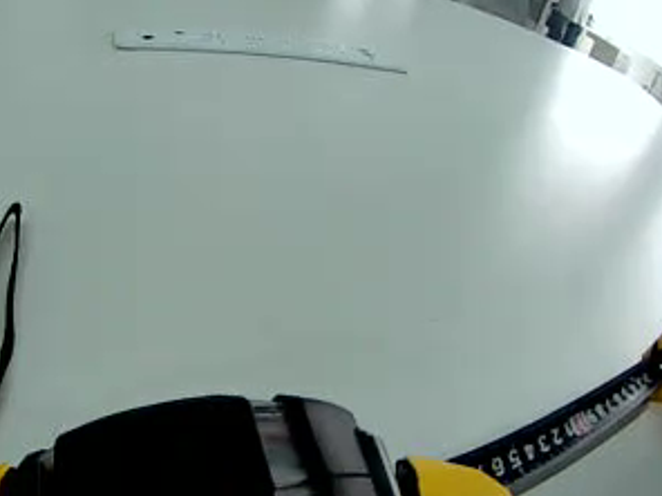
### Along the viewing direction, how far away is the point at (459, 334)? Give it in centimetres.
22.3 cm

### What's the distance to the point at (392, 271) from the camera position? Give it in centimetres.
24.0 cm

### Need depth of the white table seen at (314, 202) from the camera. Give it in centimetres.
26.2 cm

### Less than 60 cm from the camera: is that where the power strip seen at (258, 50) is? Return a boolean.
true

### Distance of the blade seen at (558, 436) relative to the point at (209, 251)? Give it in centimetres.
18.3 cm

